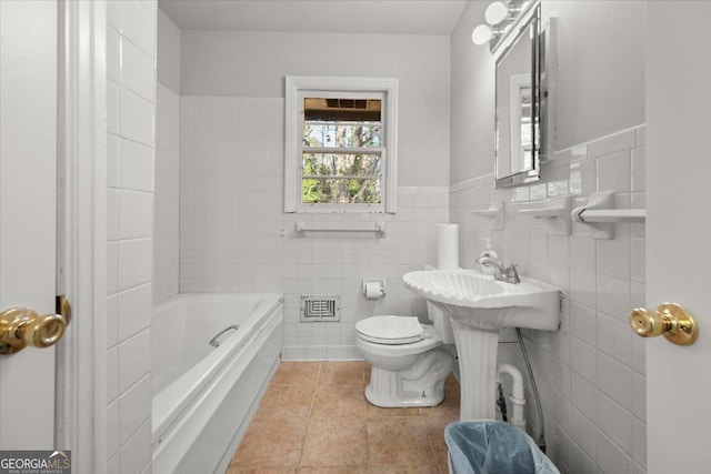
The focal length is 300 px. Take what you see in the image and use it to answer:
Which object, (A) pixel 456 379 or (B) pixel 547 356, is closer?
(B) pixel 547 356

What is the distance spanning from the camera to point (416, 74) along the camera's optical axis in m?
2.31

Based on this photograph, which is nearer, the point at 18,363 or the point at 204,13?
the point at 18,363

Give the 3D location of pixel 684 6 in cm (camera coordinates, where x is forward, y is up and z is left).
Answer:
(38, 29, -42)

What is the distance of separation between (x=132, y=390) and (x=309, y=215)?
172 centimetres

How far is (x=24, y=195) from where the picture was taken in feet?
1.56

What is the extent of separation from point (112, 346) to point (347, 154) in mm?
2041

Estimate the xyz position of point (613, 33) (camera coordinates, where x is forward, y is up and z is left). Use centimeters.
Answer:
(84, 58, -73)

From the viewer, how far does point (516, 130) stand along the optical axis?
1.29 metres

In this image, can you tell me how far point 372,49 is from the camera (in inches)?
90.2

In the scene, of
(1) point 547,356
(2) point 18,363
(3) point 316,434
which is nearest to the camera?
(2) point 18,363

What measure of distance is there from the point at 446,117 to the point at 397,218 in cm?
88

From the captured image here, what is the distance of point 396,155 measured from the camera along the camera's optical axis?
2.30m

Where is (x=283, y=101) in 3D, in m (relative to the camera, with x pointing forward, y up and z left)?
(2.29, 1.05, 0.55)

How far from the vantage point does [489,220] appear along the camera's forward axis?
163 cm

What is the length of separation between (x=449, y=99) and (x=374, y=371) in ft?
6.76

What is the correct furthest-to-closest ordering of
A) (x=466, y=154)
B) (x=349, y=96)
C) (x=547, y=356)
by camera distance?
(x=349, y=96)
(x=466, y=154)
(x=547, y=356)

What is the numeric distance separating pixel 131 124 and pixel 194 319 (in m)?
1.81

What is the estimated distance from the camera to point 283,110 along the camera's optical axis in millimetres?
2289

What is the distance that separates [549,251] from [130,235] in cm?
132

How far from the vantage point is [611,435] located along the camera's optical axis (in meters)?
0.85

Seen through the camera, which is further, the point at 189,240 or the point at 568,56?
the point at 189,240

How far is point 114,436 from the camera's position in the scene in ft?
2.07
